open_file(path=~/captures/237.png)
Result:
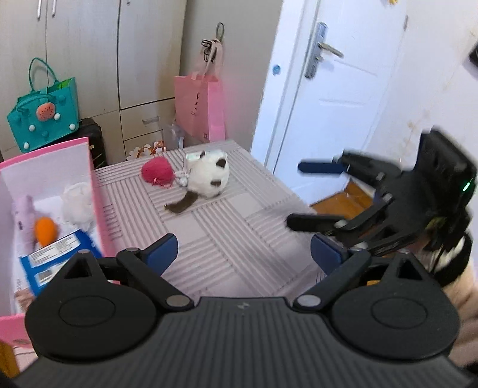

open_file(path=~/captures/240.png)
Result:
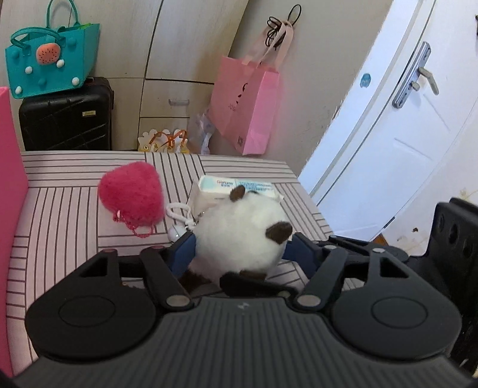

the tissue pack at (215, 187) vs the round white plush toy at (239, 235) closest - The round white plush toy
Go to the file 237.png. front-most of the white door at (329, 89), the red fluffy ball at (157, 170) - The red fluffy ball
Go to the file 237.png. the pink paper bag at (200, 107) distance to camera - 866 mm
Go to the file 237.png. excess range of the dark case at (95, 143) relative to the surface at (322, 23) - 207 mm
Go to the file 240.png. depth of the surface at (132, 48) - 663 mm
